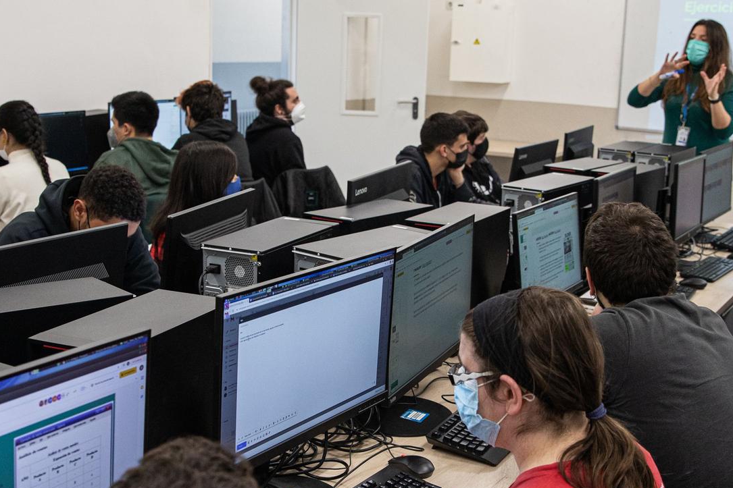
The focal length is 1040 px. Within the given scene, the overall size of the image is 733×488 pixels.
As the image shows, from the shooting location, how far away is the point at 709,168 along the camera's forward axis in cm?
516

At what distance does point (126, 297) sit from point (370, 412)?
0.78 m

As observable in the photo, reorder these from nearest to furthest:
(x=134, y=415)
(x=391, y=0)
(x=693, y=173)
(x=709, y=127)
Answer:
(x=134, y=415)
(x=693, y=173)
(x=709, y=127)
(x=391, y=0)

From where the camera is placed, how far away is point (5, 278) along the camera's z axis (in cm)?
208

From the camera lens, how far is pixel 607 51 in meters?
7.88

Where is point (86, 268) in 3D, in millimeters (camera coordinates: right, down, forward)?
(-636, 55, 2347)

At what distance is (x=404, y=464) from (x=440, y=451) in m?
0.17

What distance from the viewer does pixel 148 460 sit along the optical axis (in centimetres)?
108

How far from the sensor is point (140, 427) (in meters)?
1.60

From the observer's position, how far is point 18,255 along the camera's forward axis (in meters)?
2.11

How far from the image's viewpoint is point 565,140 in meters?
5.22

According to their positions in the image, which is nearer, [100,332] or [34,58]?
[100,332]

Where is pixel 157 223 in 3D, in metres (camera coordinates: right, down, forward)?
(-0.70, -0.07, 3.49)

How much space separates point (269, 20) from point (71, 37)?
3458mm

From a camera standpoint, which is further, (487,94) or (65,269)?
(487,94)

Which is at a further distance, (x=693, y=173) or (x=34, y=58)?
(x=34, y=58)

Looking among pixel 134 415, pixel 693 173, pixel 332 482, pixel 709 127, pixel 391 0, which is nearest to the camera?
pixel 134 415

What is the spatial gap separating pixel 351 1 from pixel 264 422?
5.95m

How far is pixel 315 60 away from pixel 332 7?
394 mm

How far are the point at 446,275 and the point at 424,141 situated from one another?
1811mm

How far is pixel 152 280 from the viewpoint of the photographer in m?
2.97

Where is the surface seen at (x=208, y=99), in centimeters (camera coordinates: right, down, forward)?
(-79, -72, 527)

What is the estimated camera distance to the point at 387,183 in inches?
136
